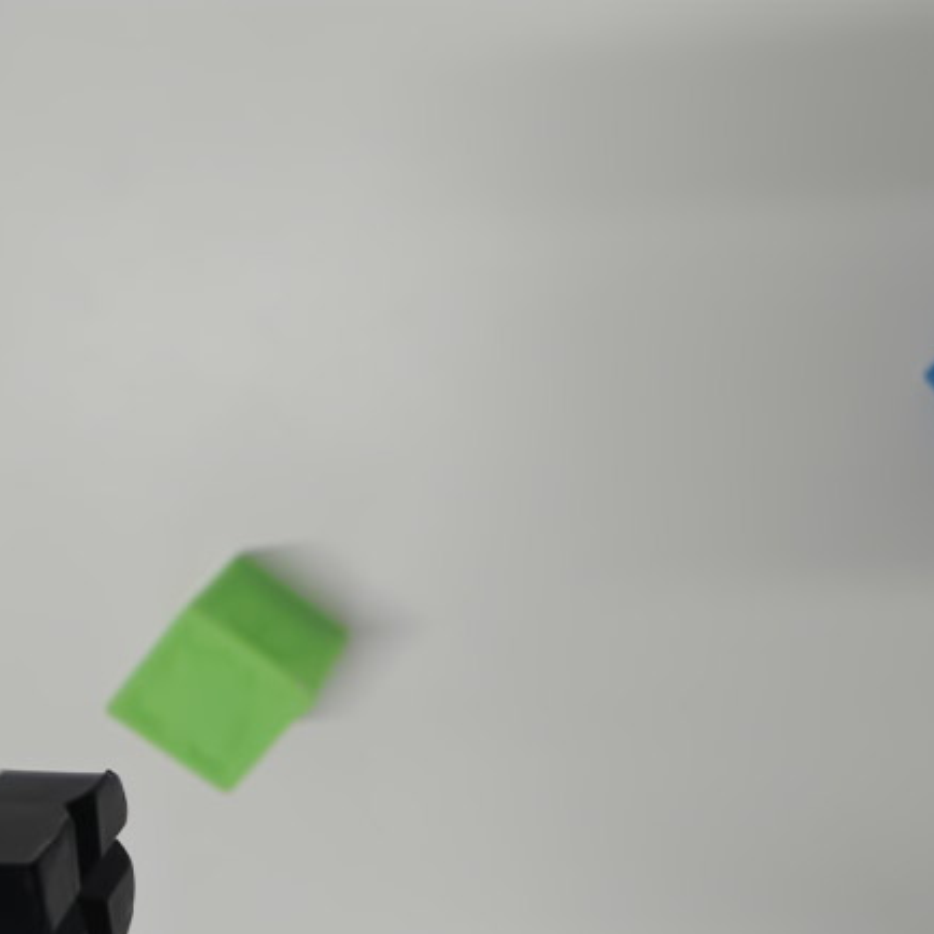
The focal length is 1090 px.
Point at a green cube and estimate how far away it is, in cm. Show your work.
Location: (237, 668)
Endpoints: (172, 753), (297, 594)
Size in pixels = sqrt((297 - 172)^2 + (753 - 594)^2) = 202 px
True size: about 7.3 cm
Depth = focal length * true size / size in pixels = 1090 * 7.3 / 202 = 39.4 cm
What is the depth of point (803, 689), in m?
0.44
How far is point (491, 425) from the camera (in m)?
0.41
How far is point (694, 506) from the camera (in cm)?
41.7
